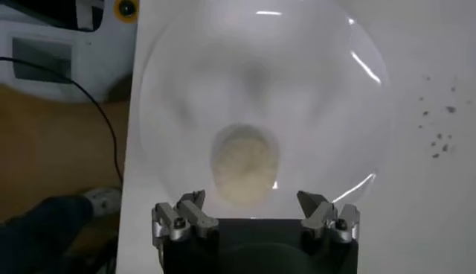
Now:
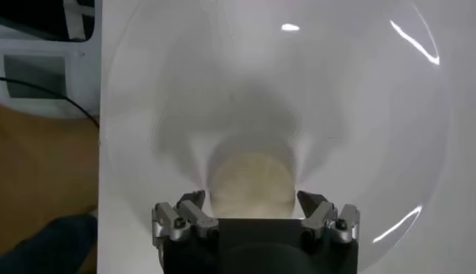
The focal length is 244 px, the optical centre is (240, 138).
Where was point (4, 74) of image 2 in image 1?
[11, 55]
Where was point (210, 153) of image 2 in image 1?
[215, 137]
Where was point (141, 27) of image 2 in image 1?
[171, 38]
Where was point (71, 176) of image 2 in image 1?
[65, 158]
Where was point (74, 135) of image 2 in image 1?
[71, 119]
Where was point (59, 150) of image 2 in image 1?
[54, 133]
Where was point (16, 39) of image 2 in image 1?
[26, 24]
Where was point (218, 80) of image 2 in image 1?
[225, 82]
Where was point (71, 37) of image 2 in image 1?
[79, 27]
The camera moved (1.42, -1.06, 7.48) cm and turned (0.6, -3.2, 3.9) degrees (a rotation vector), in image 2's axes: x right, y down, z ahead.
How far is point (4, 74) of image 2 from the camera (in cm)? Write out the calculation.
In image 1: (11, 55)
Lens distortion: small
Corrected for the turn = (11, 55) rotated by (-0.6, 3.2, -3.9) degrees = (31, 76)
Parallax in x = 31 - 4 = 27 px
Pixels from centre = 31 - 240 = -209 px
Depth = (focal length · move right - pixels from centre · move ahead) / parallax = (244 · 1.42 - (-209) · 7.48) / 27 = (346.48 - (-1563.32)) / 27 = 1909.8 / 27 = 70.7 cm
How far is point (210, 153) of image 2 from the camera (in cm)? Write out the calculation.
In image 1: (215, 137)
Lens distortion: small
Corrected for the turn = (215, 137) rotated by (-0.6, 3.2, -3.9) degrees = (229, 141)
Parallax in x = 229 - 210 = 19 px
Pixels from centre = 229 - 240 = -11 px
Depth = (focal length · move right - pixels from centre · move ahead) / parallax = (244 · 1.42 - (-11) · 7.48) / 19 = (346.48 - (-82.28)) / 19 = 428.76 / 19 = 22.6 cm
